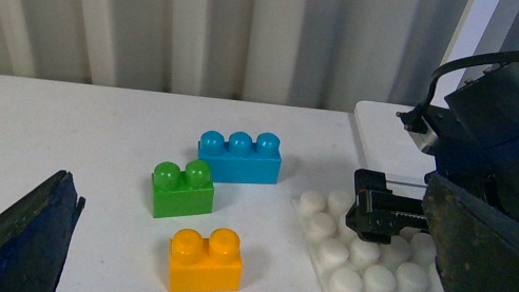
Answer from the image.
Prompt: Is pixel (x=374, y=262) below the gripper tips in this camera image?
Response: Yes.

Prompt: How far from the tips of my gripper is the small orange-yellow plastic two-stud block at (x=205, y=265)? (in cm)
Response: Approximately 29 centimetres.

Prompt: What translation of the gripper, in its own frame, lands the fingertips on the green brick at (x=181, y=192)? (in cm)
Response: In the gripper frame, the offset from the fingertips to the green brick at (x=181, y=192) is 3 centimetres to the left, 23 centimetres down and 26 centimetres forward.

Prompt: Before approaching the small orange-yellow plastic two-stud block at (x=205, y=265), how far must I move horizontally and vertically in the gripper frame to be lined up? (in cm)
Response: 1 centimetre to the left; 23 centimetres down.

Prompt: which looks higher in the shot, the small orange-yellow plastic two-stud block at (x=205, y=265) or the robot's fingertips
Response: In the shot, the robot's fingertips appear higher than the small orange-yellow plastic two-stud block at (x=205, y=265).

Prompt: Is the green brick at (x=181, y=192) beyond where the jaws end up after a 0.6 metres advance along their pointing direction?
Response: No.

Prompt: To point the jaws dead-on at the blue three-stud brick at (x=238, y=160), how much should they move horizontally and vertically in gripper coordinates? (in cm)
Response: The gripper should go 3 centimetres to the right and 23 centimetres down.

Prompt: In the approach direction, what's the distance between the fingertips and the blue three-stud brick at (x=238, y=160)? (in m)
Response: Approximately 0.31 metres.

